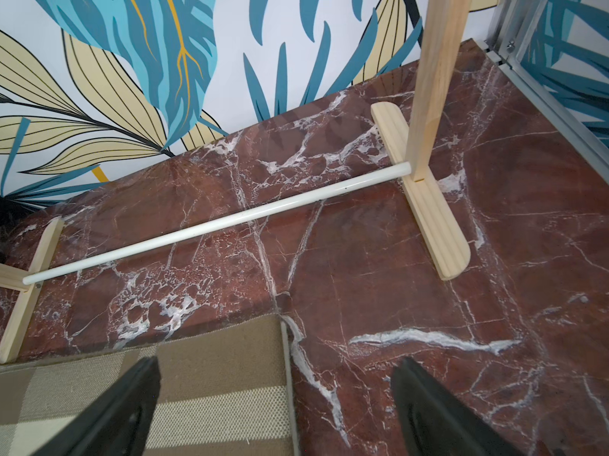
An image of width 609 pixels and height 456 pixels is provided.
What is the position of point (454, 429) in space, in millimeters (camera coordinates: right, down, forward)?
(37, 48, 70)

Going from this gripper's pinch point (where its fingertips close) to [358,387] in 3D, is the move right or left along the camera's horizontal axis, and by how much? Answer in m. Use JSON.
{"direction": "right", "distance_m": 0.057}

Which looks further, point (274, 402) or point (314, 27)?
point (314, 27)

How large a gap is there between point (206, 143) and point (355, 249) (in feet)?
1.004

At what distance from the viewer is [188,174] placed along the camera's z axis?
404mm

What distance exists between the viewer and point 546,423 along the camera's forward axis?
0.674 ft

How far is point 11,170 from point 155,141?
0.874 ft

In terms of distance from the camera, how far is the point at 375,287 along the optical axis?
268mm

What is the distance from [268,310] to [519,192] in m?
0.275

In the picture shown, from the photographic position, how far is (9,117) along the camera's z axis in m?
0.329

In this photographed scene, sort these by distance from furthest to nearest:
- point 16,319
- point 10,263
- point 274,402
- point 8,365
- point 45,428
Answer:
1. point 10,263
2. point 16,319
3. point 8,365
4. point 45,428
5. point 274,402

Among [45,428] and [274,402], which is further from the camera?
[45,428]

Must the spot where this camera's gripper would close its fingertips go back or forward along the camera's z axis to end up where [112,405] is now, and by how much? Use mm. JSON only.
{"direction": "back", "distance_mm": 29}

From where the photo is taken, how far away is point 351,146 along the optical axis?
34.9cm

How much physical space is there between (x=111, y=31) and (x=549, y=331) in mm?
526

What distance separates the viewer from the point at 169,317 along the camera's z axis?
12.00 inches

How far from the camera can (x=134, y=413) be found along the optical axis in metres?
0.076

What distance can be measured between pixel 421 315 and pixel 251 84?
1.169ft

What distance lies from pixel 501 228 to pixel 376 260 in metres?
0.116

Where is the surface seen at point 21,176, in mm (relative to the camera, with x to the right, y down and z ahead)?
(-515, -88, 406)

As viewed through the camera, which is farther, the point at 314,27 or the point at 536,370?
the point at 314,27

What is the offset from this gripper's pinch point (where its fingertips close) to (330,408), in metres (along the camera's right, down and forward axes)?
(0.033, 0.100, 0.139)

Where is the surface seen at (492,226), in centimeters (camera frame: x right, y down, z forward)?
(17.8, -0.1, 26.9)

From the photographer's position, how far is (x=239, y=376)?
0.752 feet

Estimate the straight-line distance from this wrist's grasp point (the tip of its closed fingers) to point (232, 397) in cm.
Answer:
16.7

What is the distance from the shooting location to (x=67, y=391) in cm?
26.5

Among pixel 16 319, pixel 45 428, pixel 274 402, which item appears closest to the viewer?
pixel 274 402
